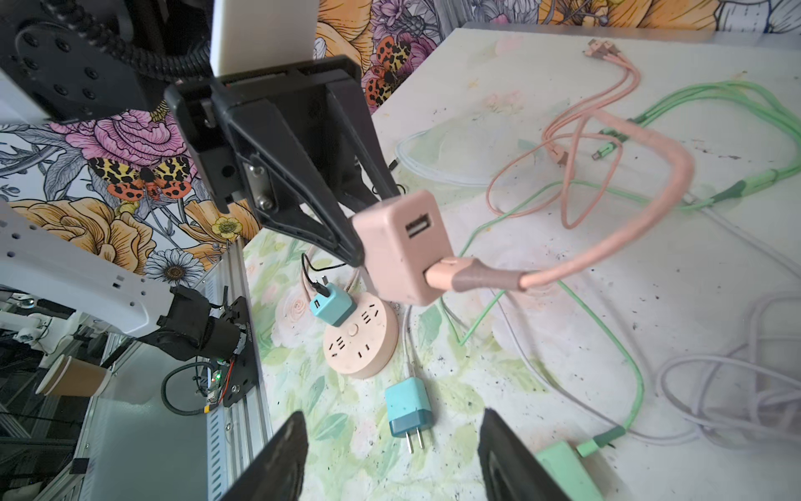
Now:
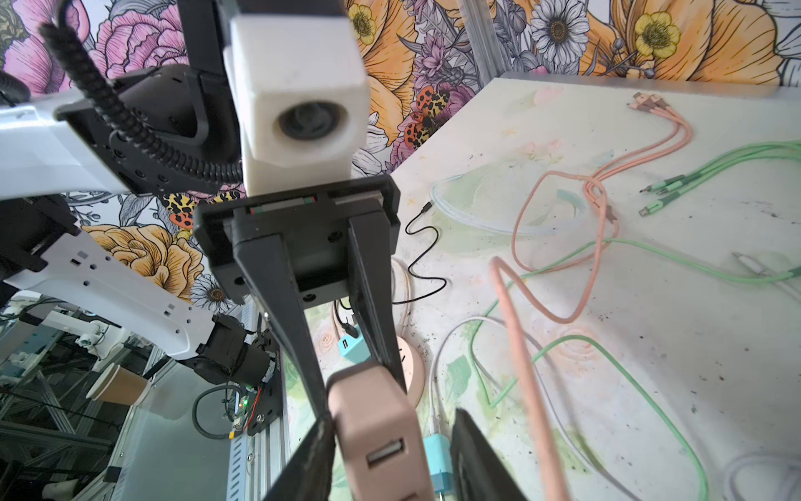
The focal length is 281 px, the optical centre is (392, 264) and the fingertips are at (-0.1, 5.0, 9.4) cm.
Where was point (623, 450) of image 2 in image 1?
[576, 368]
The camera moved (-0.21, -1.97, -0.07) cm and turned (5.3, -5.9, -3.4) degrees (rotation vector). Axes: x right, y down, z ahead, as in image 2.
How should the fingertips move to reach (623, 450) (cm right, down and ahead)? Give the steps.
Match in image 1: (576, 368)
Lens distortion: small, but non-square pixels can throw off triangulation
Estimated depth ~ 22.2 cm
Right of the camera ~ 18.3 cm
Down from the camera ~ 13.7 cm
From the fingertips = (right, down, depth) - fingertips = (18.3, 13.7, 22.2) - (-0.1, 5.0, 9.4) = (18.4, 8.7, 12.8) cm
Between the fingers? no
